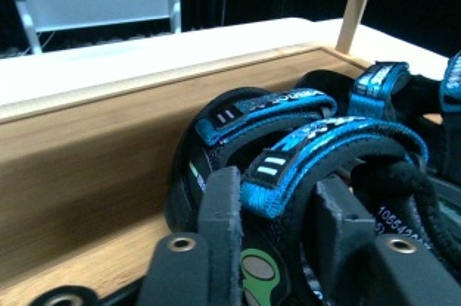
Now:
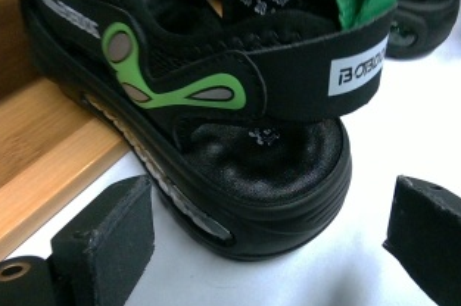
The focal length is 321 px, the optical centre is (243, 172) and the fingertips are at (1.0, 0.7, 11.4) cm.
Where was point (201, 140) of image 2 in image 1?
out of view
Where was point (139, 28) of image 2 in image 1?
[287, 276]
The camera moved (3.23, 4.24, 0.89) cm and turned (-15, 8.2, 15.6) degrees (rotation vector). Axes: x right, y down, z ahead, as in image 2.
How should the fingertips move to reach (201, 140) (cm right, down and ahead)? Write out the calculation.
Same point in image 1: out of view, so can't triangulate
Depth ≈ 11.4 cm
Right of the camera = (x - centre x) · depth / focal length = (201 - 243) · 11.4 / 321 = -1.5 cm
Down from the camera = (y - centre y) · depth / focal length = (140 - 172) · 11.4 / 321 = -1.1 cm
Offset = (right, down, depth) - fingertips = (-1.5, -1.1, 11.4) - (1.0, 0.7, 11.4) = (-2.5, -1.8, 0.0) cm
Is that point where the fingertips would close? maybe
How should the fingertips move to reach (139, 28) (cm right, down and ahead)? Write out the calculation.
Same point in image 1: (287, 276)
Lens distortion: small
With the camera's turn undone = (287, 276) rotated by (15, -8.2, -15.6) degrees = (254, 180)
Shift in y = 180 - 28 = 152 px
Pixels from centre = 180 - 172 = 8 px
Depth = (focal length · move down - pixels from centre · move ahead) / shift = (321 · 4.24 - 8 · 0.89) / 152 = (1361.04 - 7.12) / 152 = 1353.92 / 152 = 8.9 cm
Right of the camera = (x - centre x) · depth / focal length = (139 - 243) · 8.9 / 321 = -2.9 cm
Down from the camera = (y - centre y) · depth / focal length = (28 - 172) · 8.9 / 321 = -4.0 cm
Offset = (right, down, depth) - fingertips = (-2.9, -4.0, 8.9) - (1.0, 0.7, 11.4) = (-3.9, -4.7, -2.5) cm
Is that point where the fingertips would close? no
